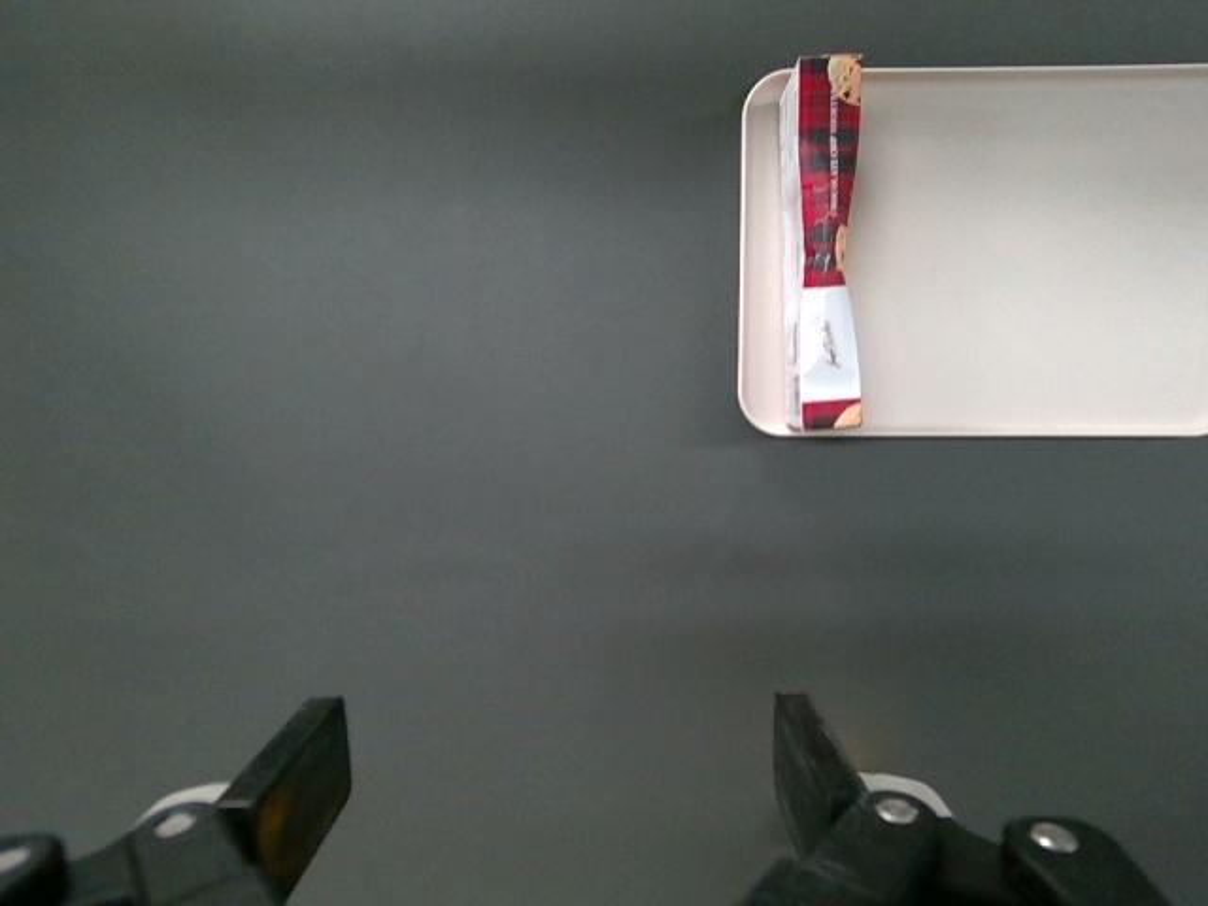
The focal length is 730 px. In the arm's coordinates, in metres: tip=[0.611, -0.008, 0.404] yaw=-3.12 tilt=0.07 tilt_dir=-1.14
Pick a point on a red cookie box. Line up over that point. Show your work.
Red cookie box: pixel (827, 242)
Going straight down, the gripper lands at: (605, 483)
Gap right in the image ≈ 0.149 m
Gap up in the image ≈ 0.165 m
Image right, in the arm's axes = (cos(yaw), sin(yaw)) = (cos(-3.12), sin(-3.12)) = (-1.000, -0.022)
Image up, in the arm's axes = (-sin(yaw), cos(yaw)) = (0.022, -1.000)
Move = gap right × image right + gap up × image up = 0.149 × (-1.000, -0.022) + 0.165 × (0.022, -1.000) = (-0.145, -0.168) m
Goal = tip + move = (0.611, -0.008) + (-0.145, -0.168) = (0.466, -0.176) m
Length of the move = √((-0.145)² + (-0.168)²) = 0.222 m
Lined up before the move (within 0.02 m)? 0.222 ≥ 0.02, so no
